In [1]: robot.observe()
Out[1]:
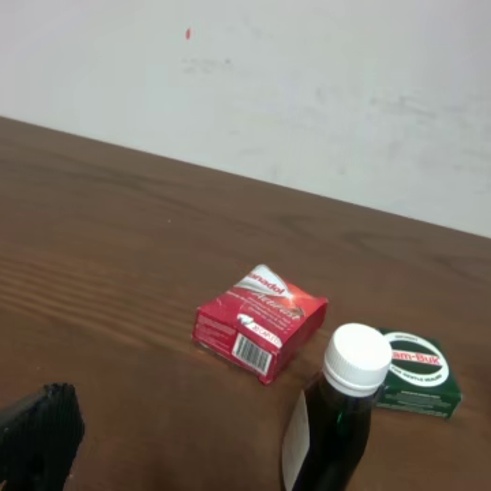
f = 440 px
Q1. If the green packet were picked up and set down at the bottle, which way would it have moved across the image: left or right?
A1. Left.

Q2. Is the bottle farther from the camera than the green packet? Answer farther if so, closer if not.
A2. Closer.

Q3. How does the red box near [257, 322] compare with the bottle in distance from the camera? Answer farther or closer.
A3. Farther.

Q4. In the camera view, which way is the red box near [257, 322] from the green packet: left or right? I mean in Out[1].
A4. Left.

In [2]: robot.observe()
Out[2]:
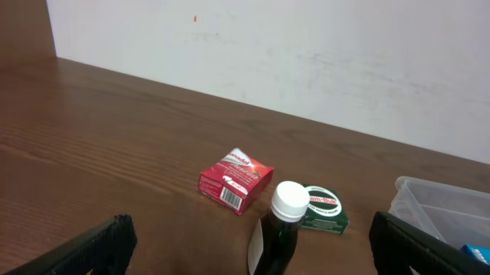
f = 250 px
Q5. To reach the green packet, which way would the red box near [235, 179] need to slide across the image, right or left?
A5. Right.

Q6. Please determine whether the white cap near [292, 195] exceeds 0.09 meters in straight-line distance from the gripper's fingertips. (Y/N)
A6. Y.

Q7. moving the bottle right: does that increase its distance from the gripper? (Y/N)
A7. Y.

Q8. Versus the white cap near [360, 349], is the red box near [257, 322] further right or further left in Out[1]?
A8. Left.

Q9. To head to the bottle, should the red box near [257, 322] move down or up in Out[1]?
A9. Down.

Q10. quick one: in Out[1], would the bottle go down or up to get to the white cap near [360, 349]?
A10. Up.

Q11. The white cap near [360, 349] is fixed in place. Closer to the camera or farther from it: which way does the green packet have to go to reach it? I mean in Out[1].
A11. Closer.

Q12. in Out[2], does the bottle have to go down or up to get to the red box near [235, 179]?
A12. Up.

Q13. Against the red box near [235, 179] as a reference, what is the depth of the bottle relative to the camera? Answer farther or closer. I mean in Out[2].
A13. Closer.

